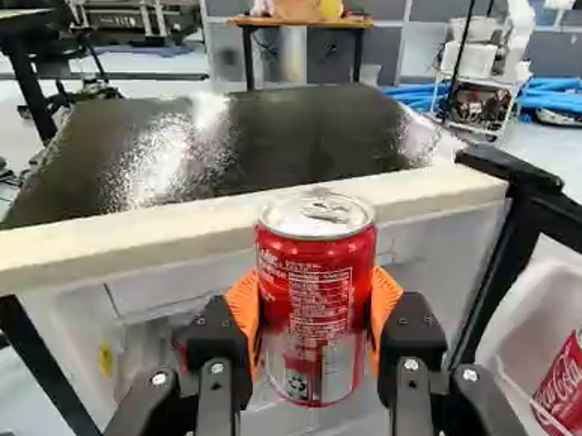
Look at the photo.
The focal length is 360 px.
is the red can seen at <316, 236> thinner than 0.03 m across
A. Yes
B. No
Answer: B.
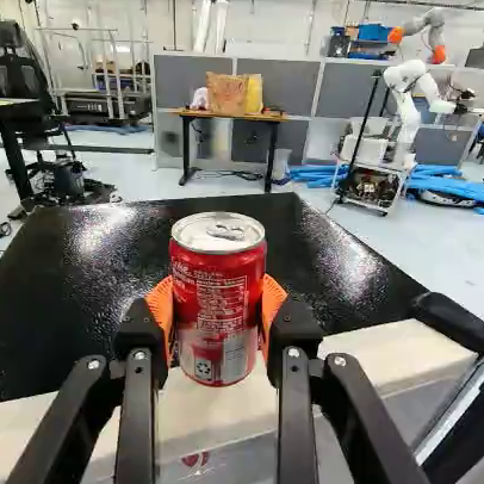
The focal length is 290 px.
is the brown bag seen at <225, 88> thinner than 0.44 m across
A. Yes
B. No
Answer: A.
